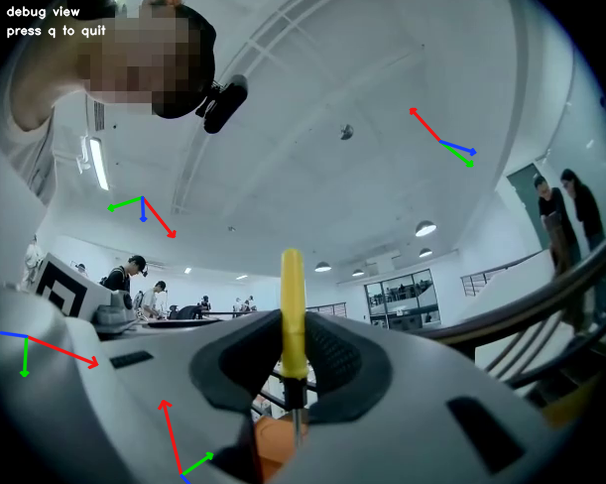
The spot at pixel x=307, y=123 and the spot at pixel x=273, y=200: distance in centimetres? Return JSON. {"result_cm": 186}
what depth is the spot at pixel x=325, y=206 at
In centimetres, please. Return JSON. {"result_cm": 366}
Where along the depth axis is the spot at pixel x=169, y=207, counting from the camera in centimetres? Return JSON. {"result_cm": 301}
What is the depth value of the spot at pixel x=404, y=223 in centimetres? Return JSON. {"result_cm": 430}
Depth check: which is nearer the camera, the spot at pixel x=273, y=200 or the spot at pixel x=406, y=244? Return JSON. {"result": "spot at pixel x=273, y=200"}
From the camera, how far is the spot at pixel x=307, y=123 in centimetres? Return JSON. {"result_cm": 190}
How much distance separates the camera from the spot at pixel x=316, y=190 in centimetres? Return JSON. {"result_cm": 321}
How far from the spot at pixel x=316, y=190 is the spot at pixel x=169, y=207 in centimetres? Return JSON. {"result_cm": 373}
